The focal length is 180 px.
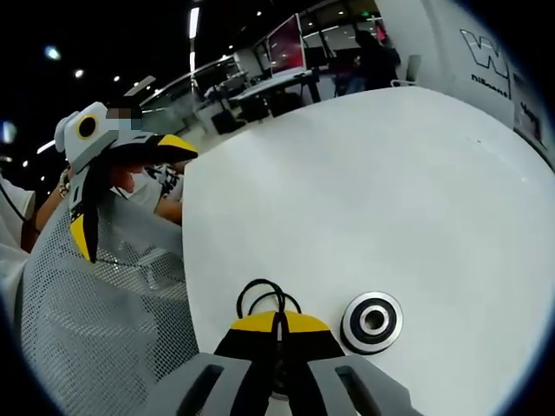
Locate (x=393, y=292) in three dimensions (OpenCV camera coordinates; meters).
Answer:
(0.087, 0.055, 0.113)

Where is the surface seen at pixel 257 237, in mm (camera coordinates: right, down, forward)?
(-24, 19, 192)

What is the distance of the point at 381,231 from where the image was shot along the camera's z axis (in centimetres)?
15.1

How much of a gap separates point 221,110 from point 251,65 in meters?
2.06

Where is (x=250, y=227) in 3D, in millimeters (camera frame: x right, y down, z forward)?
(-33, 8, 206)

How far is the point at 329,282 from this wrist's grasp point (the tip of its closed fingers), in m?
0.04

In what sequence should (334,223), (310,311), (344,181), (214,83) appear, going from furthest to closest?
(214,83) > (344,181) > (334,223) > (310,311)

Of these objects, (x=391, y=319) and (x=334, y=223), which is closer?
(x=391, y=319)

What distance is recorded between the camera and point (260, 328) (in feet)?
0.26

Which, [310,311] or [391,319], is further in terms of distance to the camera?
[310,311]

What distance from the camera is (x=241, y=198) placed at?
24.7cm

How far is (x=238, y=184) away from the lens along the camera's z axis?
0.28 meters

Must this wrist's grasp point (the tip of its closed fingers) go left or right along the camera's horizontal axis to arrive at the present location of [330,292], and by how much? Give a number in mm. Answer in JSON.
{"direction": "right", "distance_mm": 36}

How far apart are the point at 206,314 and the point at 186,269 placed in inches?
2.65

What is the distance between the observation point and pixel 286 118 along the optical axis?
17.84 inches

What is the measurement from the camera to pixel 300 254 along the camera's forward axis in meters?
0.16

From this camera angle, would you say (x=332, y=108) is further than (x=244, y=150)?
Yes

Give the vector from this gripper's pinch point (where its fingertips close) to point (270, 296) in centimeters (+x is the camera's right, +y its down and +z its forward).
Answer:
(-1.2, 0.3, 1.9)

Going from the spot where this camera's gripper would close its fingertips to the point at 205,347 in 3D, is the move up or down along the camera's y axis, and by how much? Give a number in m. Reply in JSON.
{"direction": "down", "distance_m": 0.051}

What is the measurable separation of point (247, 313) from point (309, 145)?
273 mm

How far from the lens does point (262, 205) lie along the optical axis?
8.83 inches

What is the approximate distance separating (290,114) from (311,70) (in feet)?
0.61

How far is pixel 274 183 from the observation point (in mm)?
248

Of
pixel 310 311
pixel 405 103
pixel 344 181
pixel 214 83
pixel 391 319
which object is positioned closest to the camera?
pixel 391 319

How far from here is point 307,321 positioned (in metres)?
0.09

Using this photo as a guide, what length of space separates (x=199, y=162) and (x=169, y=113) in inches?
178.05

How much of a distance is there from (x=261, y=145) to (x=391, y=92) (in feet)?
1.90
